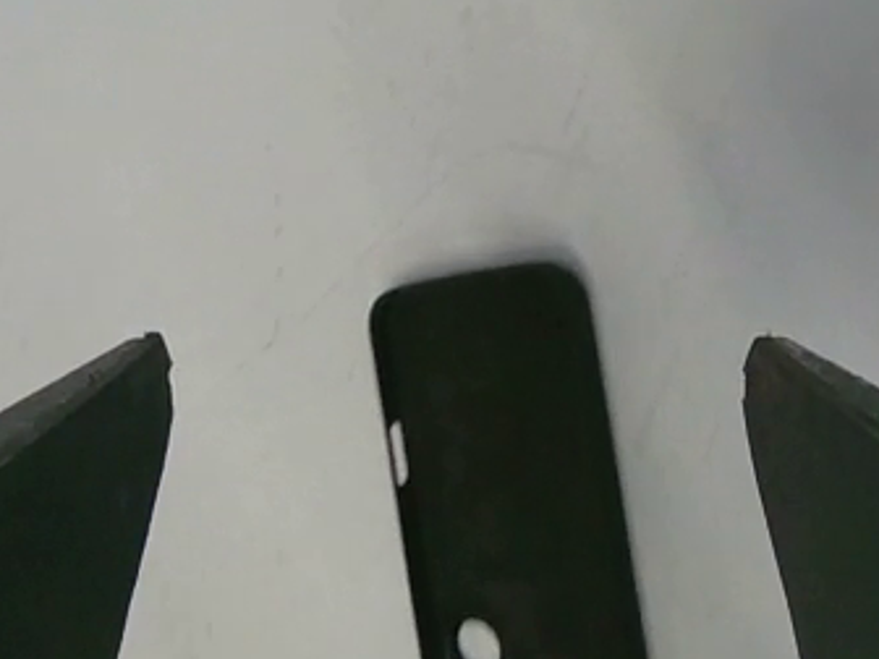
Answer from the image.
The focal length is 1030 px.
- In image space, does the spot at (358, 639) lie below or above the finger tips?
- The spot at (358, 639) appears below the finger tips in the photo.
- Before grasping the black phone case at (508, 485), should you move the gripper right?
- Yes.
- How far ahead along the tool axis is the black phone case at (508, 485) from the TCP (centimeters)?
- Around 5.8 centimeters forward.
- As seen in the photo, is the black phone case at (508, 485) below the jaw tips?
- Yes.
